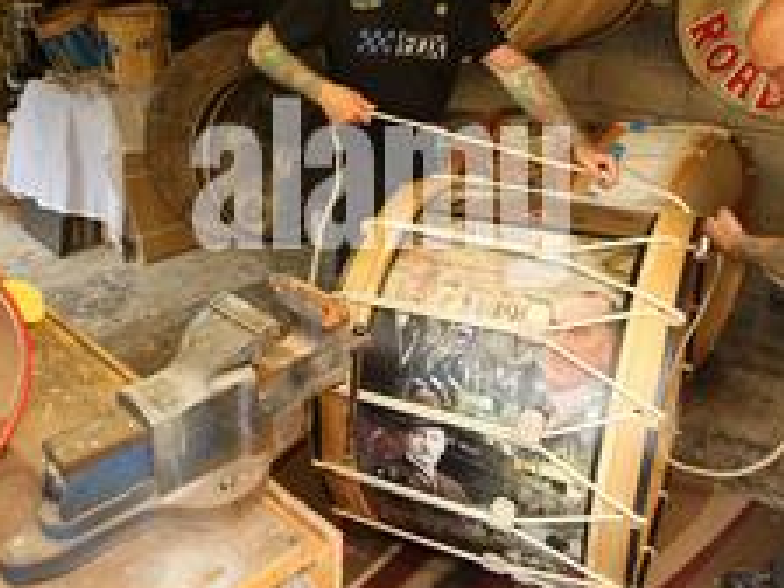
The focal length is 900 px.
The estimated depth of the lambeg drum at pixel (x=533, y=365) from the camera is 1.48 meters.
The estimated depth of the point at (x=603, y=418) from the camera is 1.43 meters.
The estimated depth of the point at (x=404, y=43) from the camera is 2.28 meters.
